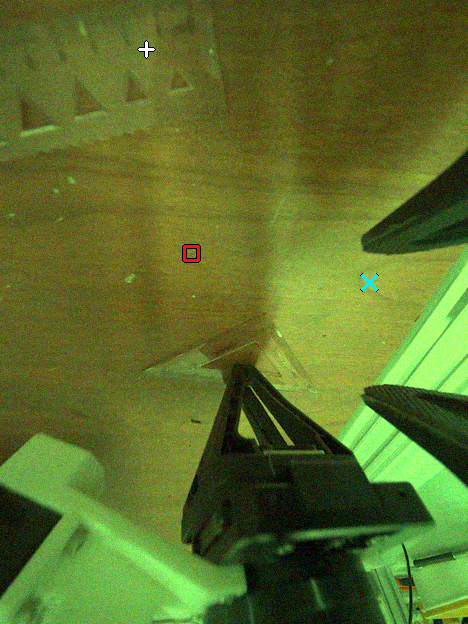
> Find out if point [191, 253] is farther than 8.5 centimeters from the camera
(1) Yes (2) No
1
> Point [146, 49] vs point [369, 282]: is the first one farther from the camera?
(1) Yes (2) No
2
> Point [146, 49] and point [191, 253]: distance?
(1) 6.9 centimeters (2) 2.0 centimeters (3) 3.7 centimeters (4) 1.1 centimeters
1
